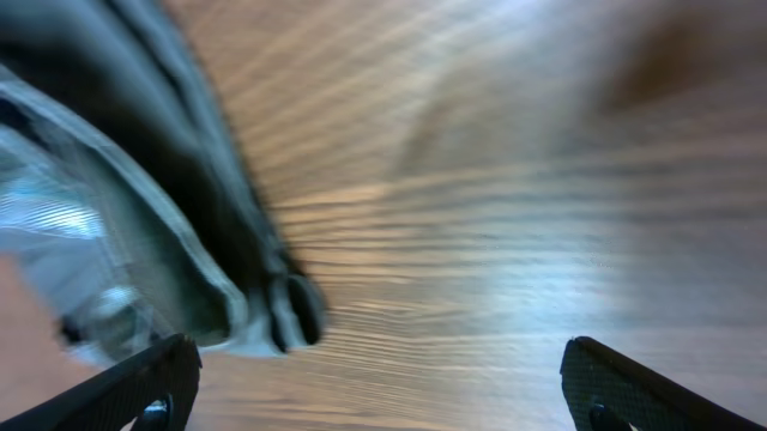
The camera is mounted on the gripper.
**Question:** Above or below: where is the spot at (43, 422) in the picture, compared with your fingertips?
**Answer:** In the picture, the spot at (43, 422) is below the fingertips.

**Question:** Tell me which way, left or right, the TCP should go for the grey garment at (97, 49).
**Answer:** Easy: left.

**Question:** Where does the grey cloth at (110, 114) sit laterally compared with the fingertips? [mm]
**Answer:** Roughly 139 millimetres to the left for the grey cloth at (110, 114).

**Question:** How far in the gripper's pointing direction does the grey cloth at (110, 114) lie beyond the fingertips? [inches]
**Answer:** I'd say 5.1 inches.

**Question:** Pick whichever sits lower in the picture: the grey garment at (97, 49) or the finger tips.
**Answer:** The finger tips are lower in the picture.

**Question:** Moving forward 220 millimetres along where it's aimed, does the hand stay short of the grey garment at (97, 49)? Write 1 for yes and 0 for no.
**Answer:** 0

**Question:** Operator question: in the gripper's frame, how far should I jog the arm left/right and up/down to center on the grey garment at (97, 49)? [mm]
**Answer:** The sideways and vertical offset from the gripper's axis to the grey garment at (97, 49) is 143 millimetres to the left and 66 millimetres up.

